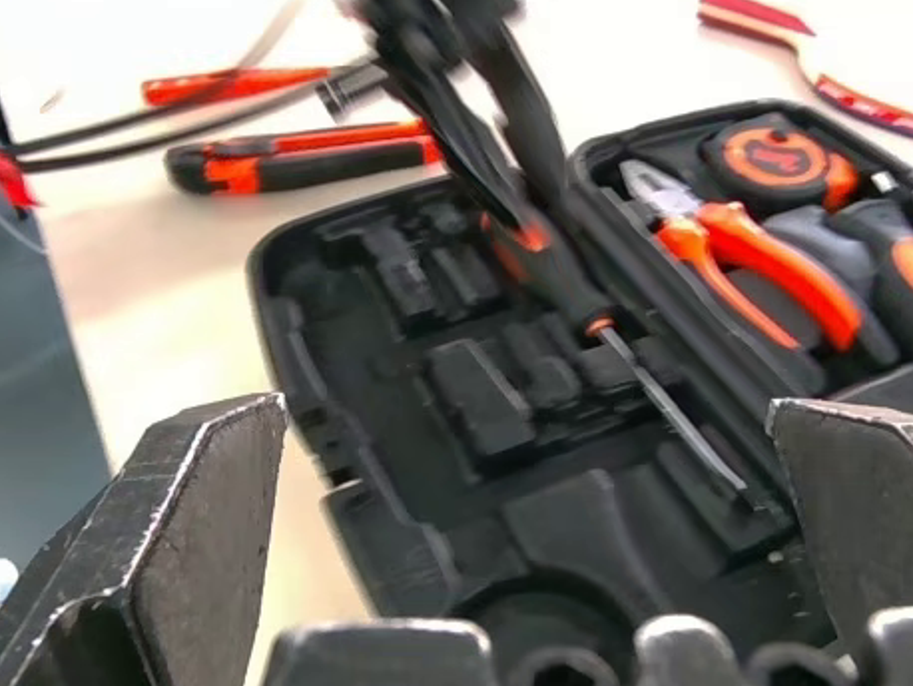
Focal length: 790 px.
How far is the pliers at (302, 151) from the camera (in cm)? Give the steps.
Real size ≈ 2.6 cm
Edges: (300, 133), (306, 186)
Size in the image = √((306 − 300)² + (186 − 133)²) = 53 px
Distance = focal length × real size / size in the image = 790 × 2.6 / 53 = 38.8 cm
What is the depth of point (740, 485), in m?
0.242
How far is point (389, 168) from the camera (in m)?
0.368
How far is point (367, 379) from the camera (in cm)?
28.5
